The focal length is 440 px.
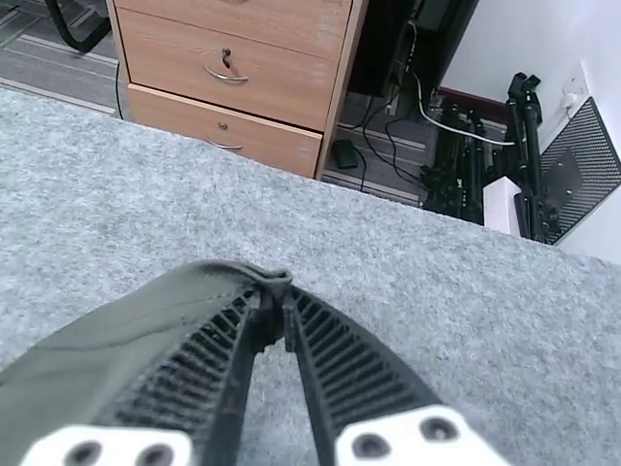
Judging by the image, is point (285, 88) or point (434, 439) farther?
point (285, 88)

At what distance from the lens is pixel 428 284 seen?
0.744 ft

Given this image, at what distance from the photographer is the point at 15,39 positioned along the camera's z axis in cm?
141.7

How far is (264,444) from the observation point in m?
0.184

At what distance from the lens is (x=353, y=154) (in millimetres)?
1245

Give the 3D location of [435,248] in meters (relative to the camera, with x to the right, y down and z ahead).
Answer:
(0.070, 0.009, 0.239)

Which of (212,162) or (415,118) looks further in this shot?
(415,118)

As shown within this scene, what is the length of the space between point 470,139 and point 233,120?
2.208 feet

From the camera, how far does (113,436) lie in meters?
0.074

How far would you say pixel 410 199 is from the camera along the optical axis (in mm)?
1177

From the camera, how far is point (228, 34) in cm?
81.9

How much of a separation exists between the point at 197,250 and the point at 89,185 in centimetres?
7.6

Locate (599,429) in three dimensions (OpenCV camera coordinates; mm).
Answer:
(125, 85, 187)

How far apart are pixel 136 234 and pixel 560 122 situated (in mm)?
1076

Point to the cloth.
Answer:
(147, 340)

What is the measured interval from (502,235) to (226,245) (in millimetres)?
152

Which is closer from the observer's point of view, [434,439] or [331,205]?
[434,439]

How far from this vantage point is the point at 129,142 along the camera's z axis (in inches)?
10.42
